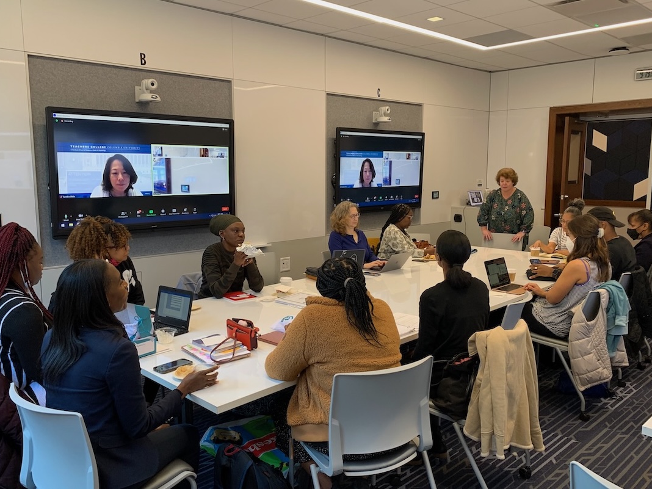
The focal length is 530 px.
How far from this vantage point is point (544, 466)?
293 centimetres

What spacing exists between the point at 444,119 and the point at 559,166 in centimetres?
187

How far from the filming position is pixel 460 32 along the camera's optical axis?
5.76m

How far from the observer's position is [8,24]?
3.75 m

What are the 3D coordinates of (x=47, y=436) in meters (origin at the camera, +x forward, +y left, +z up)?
(1.74, 0.92, -0.64)

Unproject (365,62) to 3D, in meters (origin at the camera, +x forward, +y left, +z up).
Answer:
(6.41, -0.48, 2.21)

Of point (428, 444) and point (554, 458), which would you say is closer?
point (428, 444)

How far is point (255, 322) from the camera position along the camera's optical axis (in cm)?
297

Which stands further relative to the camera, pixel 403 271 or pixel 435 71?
pixel 435 71

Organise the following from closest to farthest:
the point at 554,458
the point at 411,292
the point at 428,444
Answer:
the point at 428,444 → the point at 554,458 → the point at 411,292

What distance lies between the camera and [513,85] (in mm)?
8095

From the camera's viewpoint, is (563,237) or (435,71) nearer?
(563,237)

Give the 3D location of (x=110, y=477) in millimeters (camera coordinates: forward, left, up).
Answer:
(1766, 726, -785)

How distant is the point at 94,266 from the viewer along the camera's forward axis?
179 centimetres

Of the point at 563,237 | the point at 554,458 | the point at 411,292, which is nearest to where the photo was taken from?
the point at 554,458

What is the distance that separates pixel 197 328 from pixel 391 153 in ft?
14.8

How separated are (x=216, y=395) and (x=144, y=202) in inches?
114

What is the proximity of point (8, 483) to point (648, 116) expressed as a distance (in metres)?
8.66

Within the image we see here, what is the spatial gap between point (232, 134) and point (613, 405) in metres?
3.86

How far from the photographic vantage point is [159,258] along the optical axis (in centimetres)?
478

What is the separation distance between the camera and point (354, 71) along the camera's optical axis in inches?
247

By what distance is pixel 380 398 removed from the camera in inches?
78.7

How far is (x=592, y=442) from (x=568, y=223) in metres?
1.42
